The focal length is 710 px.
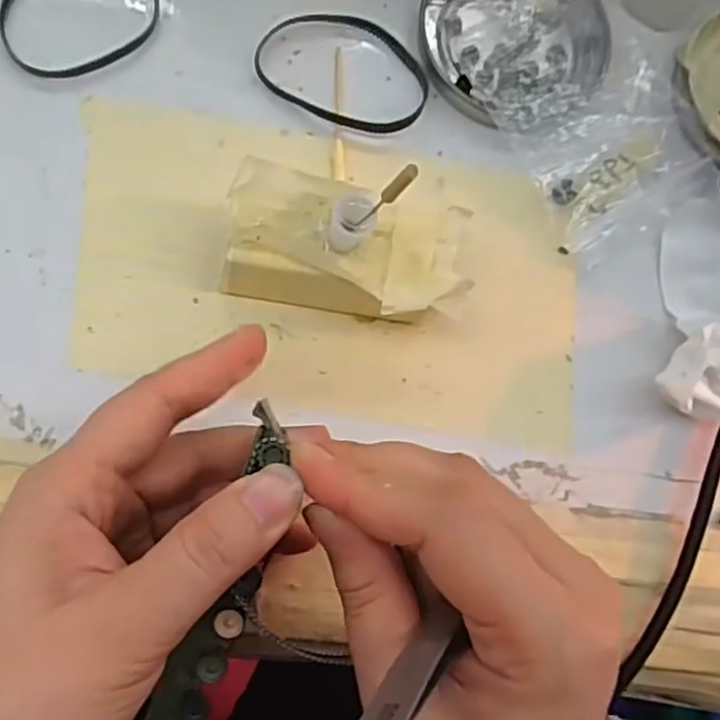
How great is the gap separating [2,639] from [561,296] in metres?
0.237

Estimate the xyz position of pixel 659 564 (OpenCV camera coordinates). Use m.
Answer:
(0.111, 0.078, 0.274)

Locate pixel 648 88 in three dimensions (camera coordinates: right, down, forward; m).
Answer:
(0.116, -0.109, 0.322)

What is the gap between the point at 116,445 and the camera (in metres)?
0.184

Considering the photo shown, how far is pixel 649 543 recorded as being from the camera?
277mm

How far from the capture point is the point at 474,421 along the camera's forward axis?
278 mm

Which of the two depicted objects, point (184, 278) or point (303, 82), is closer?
point (184, 278)

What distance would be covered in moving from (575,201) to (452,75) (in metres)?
0.072

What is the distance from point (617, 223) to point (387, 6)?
129 millimetres

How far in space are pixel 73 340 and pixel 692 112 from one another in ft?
0.883

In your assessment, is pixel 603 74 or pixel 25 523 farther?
pixel 603 74

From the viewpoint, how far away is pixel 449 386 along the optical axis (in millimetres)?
279

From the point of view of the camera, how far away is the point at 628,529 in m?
0.279

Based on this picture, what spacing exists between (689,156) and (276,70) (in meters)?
0.175

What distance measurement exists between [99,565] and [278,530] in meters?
0.047

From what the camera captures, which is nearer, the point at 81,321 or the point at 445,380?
the point at 81,321

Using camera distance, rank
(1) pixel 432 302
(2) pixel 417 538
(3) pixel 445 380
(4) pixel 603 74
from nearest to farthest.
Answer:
(2) pixel 417 538
(1) pixel 432 302
(3) pixel 445 380
(4) pixel 603 74

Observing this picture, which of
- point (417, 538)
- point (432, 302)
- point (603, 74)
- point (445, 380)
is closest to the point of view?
point (417, 538)

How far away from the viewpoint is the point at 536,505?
0.276m

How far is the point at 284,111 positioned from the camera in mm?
294

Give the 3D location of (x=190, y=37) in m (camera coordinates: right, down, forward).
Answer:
(-0.069, -0.127, 0.291)

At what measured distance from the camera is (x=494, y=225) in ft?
0.963

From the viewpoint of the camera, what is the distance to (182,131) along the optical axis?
0.281 m
